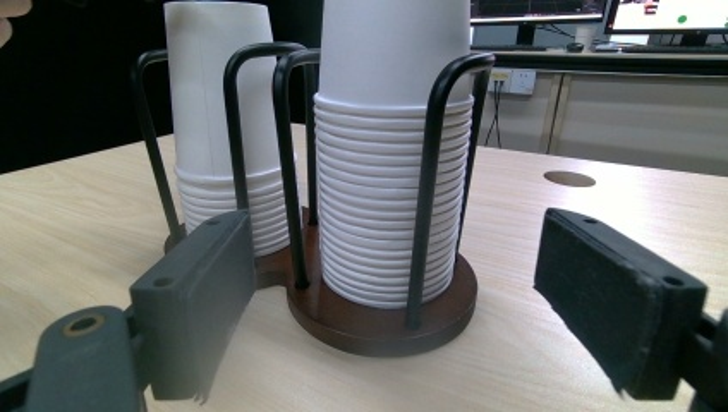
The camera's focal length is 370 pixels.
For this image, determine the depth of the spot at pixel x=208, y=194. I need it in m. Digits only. 0.206
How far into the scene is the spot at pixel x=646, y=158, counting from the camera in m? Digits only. 1.371
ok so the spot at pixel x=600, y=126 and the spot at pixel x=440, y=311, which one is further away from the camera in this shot spot at pixel x=600, y=126
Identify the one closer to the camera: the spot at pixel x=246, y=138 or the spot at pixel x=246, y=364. spot at pixel x=246, y=364
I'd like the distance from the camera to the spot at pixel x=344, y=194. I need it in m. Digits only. 0.167
